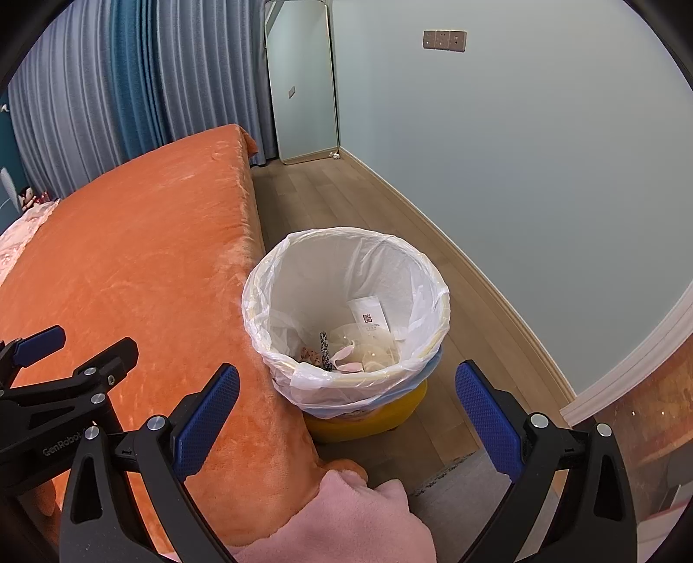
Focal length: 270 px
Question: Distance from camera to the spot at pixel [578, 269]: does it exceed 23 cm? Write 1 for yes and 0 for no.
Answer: 1

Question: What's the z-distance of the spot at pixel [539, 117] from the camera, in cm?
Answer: I'd estimate 50.0 cm.

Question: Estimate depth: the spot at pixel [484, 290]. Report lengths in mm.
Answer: I'd estimate 967 mm.

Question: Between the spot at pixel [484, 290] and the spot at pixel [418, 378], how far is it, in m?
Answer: Roughly 0.852 m in a straight line.

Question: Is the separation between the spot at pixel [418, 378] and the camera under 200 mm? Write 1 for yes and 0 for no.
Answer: 0

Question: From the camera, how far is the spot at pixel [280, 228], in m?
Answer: Estimated at 1.293 m.

